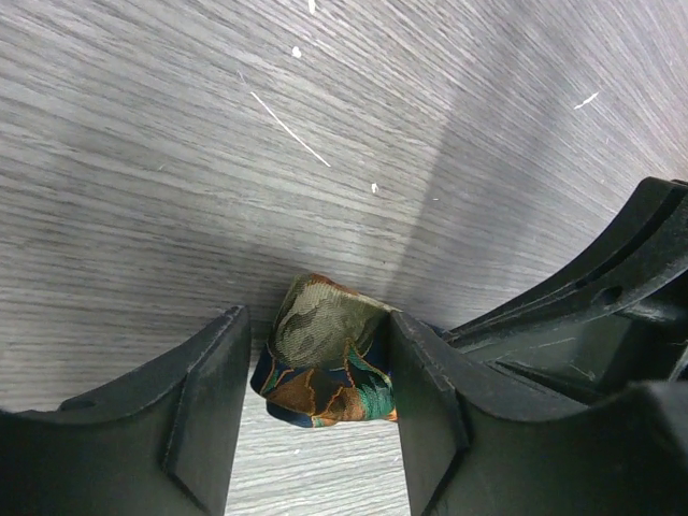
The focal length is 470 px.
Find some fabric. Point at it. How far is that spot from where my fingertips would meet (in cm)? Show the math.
Where the fingertips would meet: at (316, 316), depth ≈ 14.9 cm
Fabric: at (323, 376), depth ≈ 13.1 cm
Forward = object depth - fingertip depth = 13.1 - 14.9 = -1.8 cm
Right of the fingertips ≈ 0.2 cm
Down from the fingertips ≈ 1.5 cm
Total distance = √(forward² + right² + down²) = √((-1.8)² + 0.2² + 1.5²) = 2.4 cm
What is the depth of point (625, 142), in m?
0.295
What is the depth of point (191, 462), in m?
0.084
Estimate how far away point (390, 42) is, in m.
0.160
